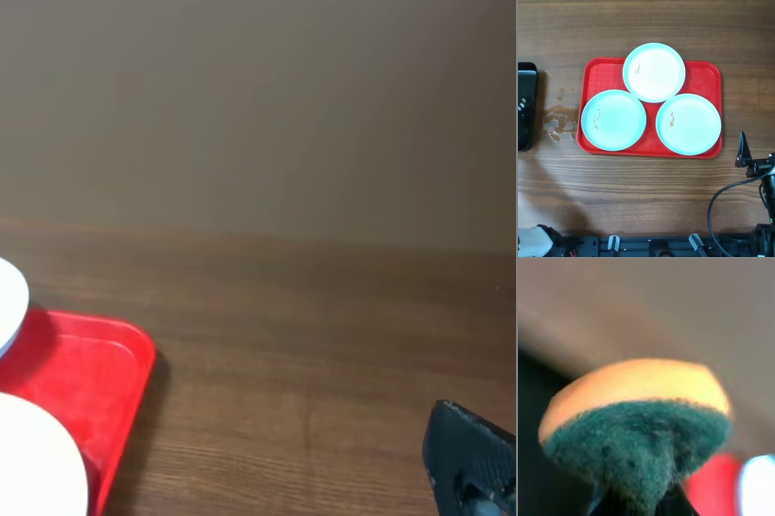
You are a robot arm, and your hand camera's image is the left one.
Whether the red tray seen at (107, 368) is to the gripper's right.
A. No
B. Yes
A
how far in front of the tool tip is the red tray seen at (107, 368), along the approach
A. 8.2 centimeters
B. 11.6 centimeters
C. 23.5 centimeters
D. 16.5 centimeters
C
